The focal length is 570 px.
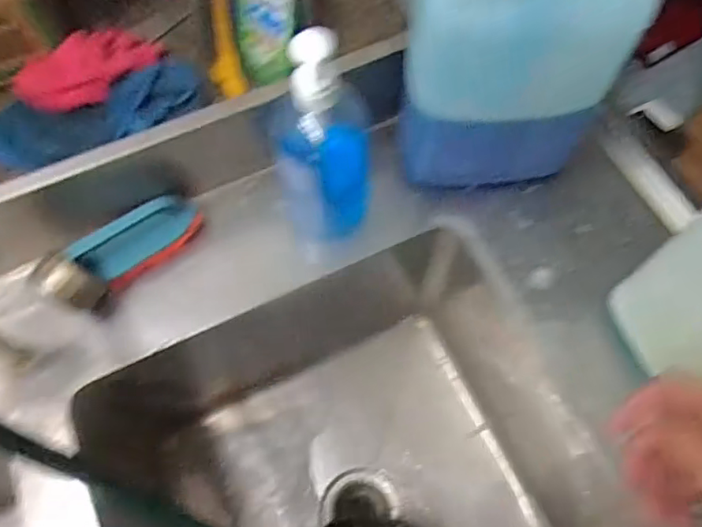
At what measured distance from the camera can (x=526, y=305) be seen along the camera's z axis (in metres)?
0.610

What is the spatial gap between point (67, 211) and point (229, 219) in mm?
189

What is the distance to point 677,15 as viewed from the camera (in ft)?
6.290

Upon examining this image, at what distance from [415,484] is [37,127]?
0.675 meters

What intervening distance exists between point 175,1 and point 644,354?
0.744 meters

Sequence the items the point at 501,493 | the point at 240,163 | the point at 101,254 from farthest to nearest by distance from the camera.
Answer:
1. the point at 501,493
2. the point at 240,163
3. the point at 101,254

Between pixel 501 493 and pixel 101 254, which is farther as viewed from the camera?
pixel 501 493

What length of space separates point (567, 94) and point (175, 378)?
2.127ft

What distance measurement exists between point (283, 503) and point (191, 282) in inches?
14.31

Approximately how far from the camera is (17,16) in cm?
65.5

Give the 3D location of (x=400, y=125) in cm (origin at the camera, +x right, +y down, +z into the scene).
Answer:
(5.5, -15.3, 63.1)

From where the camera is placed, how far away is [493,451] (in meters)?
0.830

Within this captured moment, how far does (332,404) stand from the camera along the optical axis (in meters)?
0.865

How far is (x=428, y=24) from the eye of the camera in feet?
1.609

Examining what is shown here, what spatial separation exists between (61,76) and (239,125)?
0.718 ft

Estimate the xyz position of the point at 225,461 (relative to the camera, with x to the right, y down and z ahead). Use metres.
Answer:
(-0.185, 0.294, 0.846)

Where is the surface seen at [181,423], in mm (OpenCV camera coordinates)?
(-250, 235, 841)

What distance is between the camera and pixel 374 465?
0.835 meters

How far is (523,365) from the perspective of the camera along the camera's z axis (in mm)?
655

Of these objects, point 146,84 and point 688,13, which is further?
point 688,13

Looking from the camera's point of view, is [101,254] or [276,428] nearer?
[101,254]

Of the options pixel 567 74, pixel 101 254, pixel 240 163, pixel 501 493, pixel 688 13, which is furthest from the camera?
pixel 688 13

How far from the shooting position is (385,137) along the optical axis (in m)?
0.650
